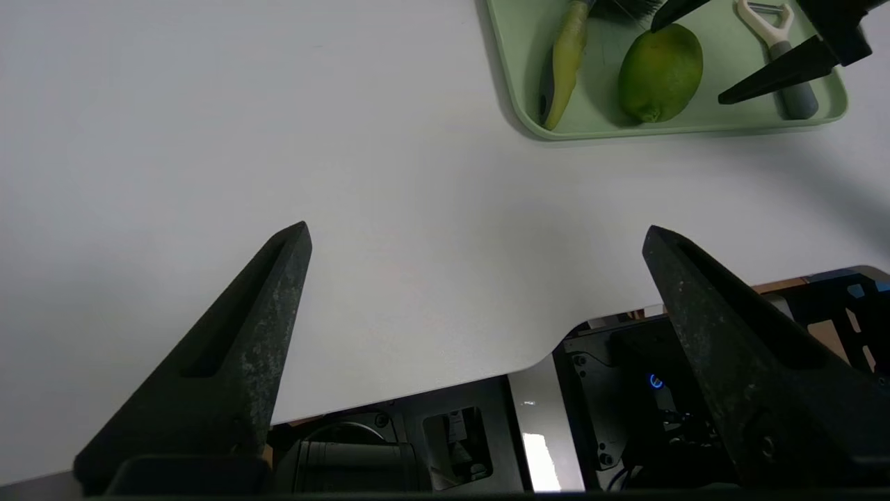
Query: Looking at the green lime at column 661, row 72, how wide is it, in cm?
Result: 6.0 cm
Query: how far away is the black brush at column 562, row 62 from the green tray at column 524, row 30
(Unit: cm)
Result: 6.1 cm
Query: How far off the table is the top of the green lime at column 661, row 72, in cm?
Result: 6.5 cm
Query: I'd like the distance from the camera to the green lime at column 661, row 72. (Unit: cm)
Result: 33.9 cm
